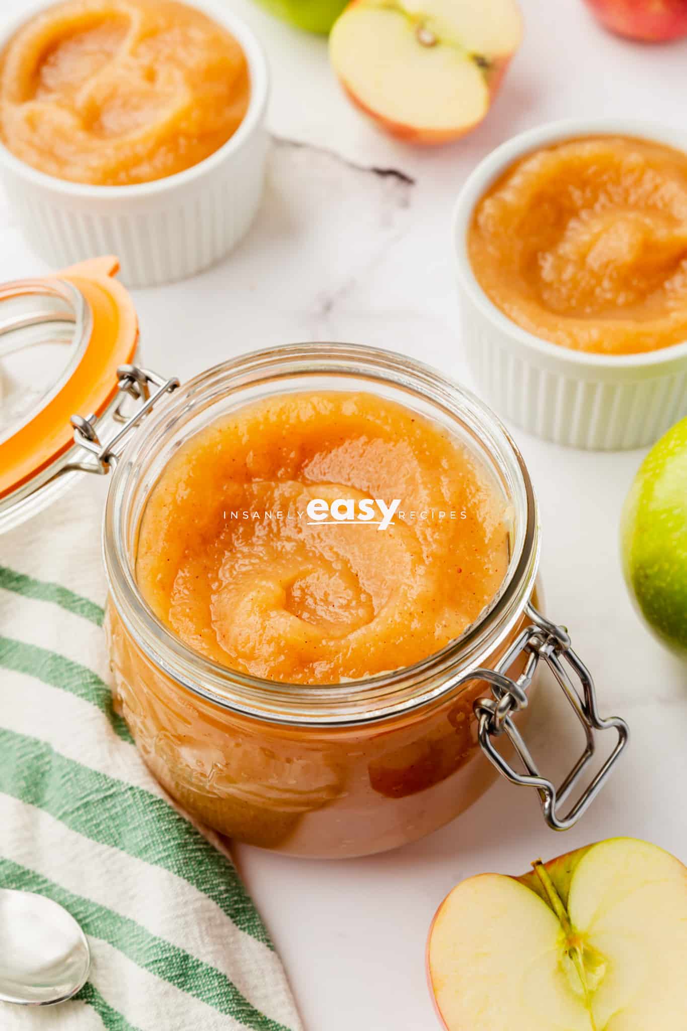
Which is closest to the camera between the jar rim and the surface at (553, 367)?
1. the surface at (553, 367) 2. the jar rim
2. the jar rim
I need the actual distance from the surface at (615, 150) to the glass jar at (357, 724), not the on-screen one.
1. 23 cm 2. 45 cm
1. 23 cm
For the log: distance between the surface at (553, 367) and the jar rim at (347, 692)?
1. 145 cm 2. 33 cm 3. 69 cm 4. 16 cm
4. 16 cm
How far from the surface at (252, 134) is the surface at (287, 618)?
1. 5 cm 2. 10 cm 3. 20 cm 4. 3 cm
3. 20 cm
